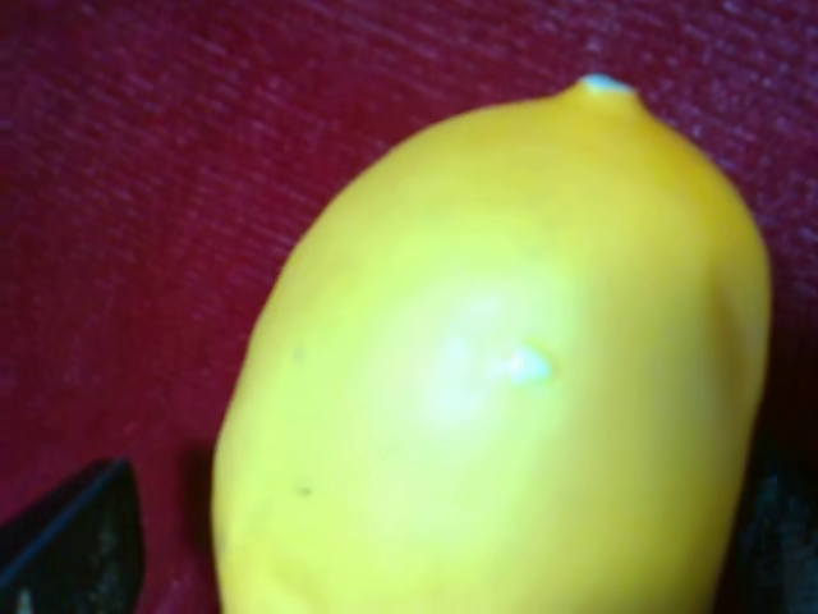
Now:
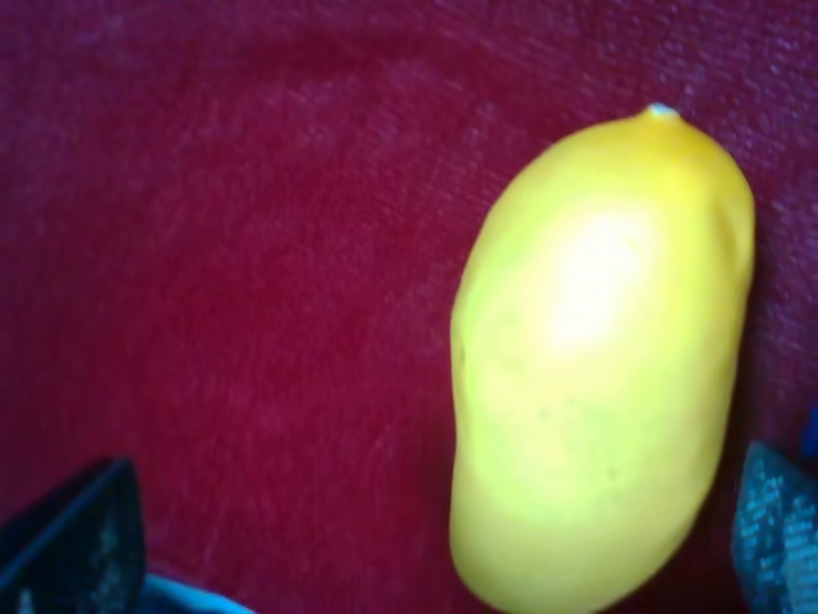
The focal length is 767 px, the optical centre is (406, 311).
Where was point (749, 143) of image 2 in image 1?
[697, 131]
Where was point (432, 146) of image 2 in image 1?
[189, 150]
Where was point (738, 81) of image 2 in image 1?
[672, 27]
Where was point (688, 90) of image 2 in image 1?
[592, 44]
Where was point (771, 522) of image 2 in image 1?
on the gripper
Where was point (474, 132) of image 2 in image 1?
[256, 125]
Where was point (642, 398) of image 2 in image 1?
out of view
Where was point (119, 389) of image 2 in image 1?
out of view
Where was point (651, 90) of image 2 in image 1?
[531, 46]
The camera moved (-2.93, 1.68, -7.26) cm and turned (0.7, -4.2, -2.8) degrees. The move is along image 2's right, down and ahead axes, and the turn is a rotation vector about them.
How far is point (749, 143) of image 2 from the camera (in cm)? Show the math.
Match in image 1: (697, 131)
Lens distortion: small
Corrected for the turn = (697, 131) rotated by (-0.7, 4.2, 2.8) degrees = (771, 152)
Parallax in x = 771 - 749 = 22 px
Pixels from centre = 771 - 406 = 365 px
Depth = (focal length · move right - pixels from centre · move ahead) / parallax = (767 · (-2.93) - 365 · (-7.26)) / 22 = (-2247.31 - (-2649.9)) / 22 = 402.59 / 22 = 18.3 cm
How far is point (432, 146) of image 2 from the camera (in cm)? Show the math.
Match in image 1: (189, 150)
Lens distortion: small
Corrected for the turn = (189, 150) rotated by (-0.7, 4.2, 2.8) degrees = (257, 154)
Parallax in x = 257 - 432 = -175 px
Pixels from centre = 257 - 406 = -149 px
Depth = (focal length · move right - pixels from centre · move ahead) / parallax = (767 · (-2.93) - (-149) · (-7.26)) / (-175) = (-2247.31 - 1081.74) / (-175) = -3329.05 / (-175) = 19.0 cm
